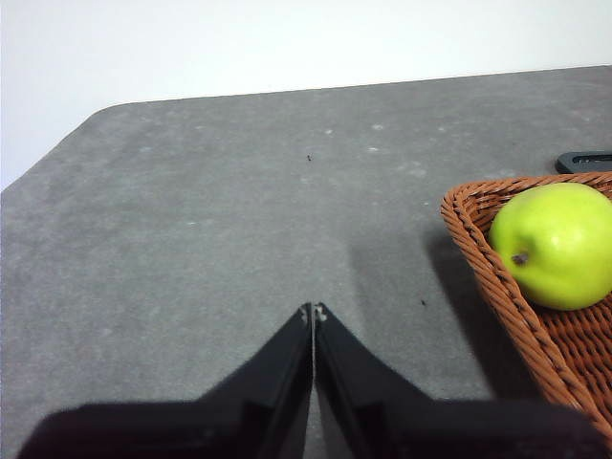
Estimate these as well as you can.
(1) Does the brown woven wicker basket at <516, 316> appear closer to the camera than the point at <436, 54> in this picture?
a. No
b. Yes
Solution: b
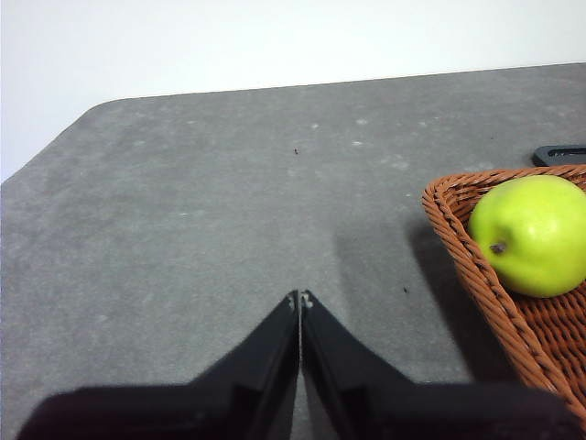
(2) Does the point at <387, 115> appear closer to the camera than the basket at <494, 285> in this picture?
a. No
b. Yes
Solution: a
